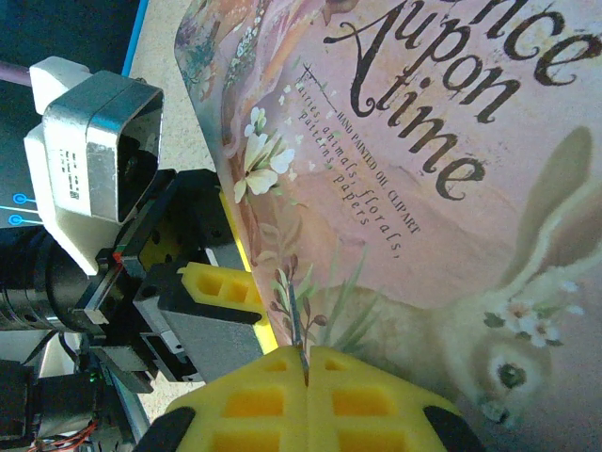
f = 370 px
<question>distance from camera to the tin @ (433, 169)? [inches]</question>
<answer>3.4in</answer>
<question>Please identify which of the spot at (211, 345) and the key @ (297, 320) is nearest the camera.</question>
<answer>the key @ (297, 320)</answer>
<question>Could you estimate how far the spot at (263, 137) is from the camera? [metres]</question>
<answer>0.132m</answer>
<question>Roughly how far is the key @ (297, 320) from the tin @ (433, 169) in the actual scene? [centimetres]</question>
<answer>5.7cm</answer>
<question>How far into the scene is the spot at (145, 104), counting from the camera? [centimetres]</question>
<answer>12.8cm</answer>
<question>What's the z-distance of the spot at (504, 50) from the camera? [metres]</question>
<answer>0.078m</answer>
